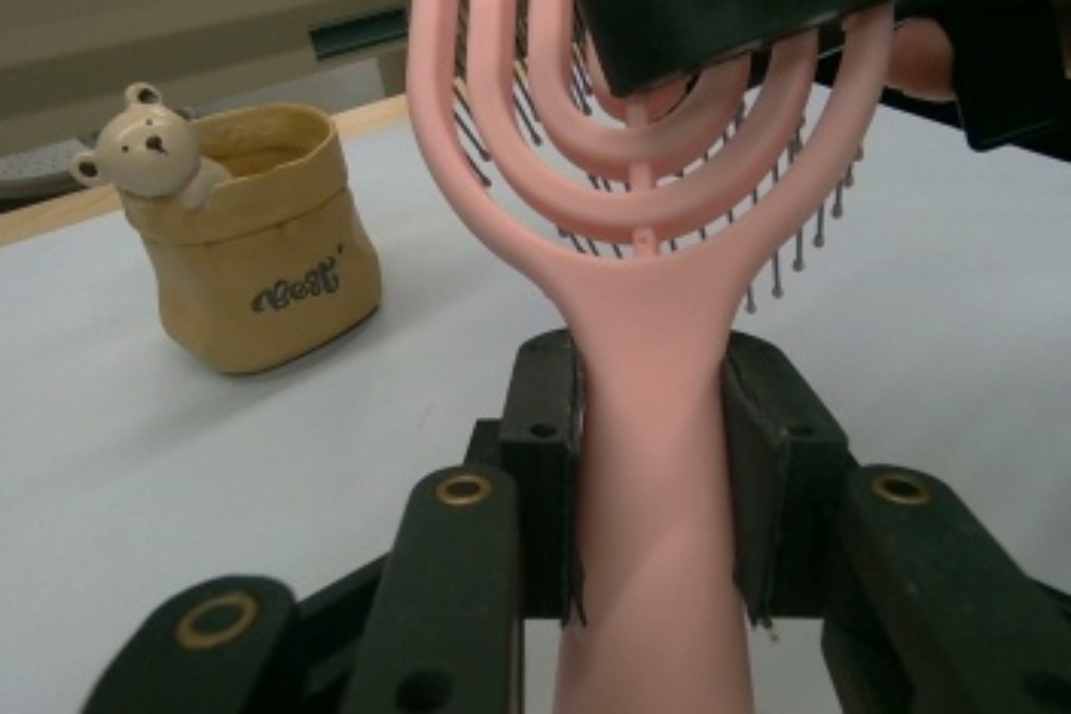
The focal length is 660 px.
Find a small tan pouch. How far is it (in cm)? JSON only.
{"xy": [263, 260], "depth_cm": 23.2}
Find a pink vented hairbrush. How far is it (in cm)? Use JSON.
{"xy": [678, 154], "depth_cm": 8.7}
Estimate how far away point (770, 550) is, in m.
0.068
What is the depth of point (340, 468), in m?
0.224
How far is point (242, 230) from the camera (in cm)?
22.3
